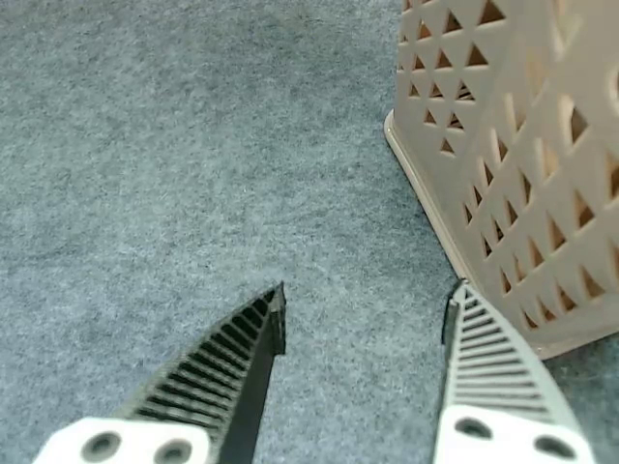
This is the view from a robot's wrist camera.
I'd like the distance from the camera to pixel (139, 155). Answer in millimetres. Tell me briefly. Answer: In this image, the depth of pixel (139, 155) is roughly 248 millimetres.
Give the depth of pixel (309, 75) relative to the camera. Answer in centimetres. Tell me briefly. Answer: The depth of pixel (309, 75) is 25.9 centimetres.
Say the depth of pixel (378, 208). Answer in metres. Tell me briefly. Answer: From the lens, pixel (378, 208) is about 0.219 metres away.
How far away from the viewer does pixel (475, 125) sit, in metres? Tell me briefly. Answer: In camera coordinates, pixel (475, 125) has a depth of 0.136 metres.
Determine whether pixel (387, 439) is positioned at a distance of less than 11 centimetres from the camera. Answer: No
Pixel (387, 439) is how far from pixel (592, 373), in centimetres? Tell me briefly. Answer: Straight-line distance, pixel (592, 373) to pixel (387, 439): 8.6 centimetres.
